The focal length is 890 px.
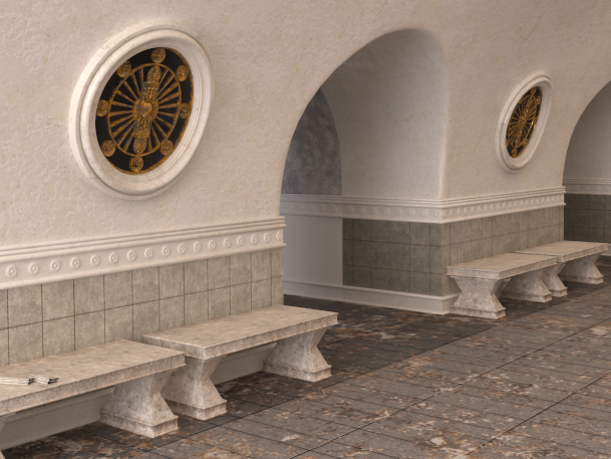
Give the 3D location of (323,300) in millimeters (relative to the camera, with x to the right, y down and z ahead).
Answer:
(206, 828, 10465)

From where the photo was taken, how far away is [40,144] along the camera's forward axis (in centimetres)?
538

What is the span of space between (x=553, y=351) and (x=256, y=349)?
268cm

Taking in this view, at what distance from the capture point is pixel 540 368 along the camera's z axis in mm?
7382

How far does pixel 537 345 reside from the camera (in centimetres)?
822

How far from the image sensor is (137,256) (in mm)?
6158

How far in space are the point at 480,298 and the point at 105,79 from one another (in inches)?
210

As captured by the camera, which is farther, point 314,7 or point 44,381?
point 314,7

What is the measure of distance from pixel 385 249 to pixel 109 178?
4812 mm

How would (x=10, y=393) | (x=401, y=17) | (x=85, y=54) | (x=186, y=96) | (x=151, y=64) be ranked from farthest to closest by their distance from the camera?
(x=401, y=17) → (x=186, y=96) → (x=151, y=64) → (x=85, y=54) → (x=10, y=393)

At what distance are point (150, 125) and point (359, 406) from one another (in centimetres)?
243

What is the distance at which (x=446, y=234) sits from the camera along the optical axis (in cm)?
965

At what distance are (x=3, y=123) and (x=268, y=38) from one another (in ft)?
7.31

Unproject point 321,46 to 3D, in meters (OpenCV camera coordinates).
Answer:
(0.13, -1.46, 7.09)

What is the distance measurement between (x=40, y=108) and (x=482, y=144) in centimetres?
596

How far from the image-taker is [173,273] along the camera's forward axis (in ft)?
21.1

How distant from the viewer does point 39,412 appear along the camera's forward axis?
556 centimetres

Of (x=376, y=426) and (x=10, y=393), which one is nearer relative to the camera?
(x=10, y=393)

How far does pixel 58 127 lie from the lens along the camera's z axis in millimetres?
5440

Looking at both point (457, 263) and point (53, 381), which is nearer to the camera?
point (53, 381)

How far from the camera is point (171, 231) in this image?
20.9 feet

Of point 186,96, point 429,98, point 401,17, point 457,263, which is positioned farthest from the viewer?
point 457,263

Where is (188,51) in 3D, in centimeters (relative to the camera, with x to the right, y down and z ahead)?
(-79, -120, 591)
